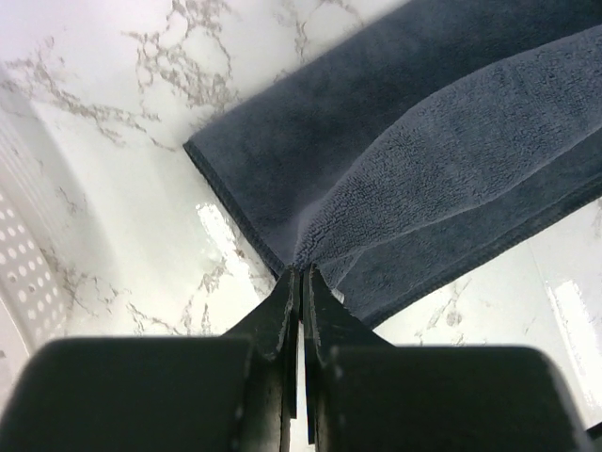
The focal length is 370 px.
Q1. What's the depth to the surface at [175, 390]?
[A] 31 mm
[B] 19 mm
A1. [A]

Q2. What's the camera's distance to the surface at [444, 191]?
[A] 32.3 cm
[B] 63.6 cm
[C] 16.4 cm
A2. [C]

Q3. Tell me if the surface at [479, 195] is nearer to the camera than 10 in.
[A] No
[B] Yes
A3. [B]

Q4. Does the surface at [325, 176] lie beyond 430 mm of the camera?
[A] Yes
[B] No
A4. [B]

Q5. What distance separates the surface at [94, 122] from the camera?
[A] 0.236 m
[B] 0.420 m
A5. [A]

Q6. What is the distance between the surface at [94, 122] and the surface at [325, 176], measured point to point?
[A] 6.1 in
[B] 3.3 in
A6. [A]

